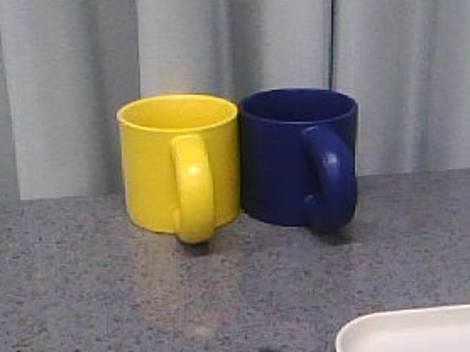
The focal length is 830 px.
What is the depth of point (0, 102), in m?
0.67
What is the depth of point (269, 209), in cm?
61.2
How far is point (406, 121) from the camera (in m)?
0.69
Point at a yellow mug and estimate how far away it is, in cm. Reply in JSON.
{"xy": [180, 139], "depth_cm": 56.6}
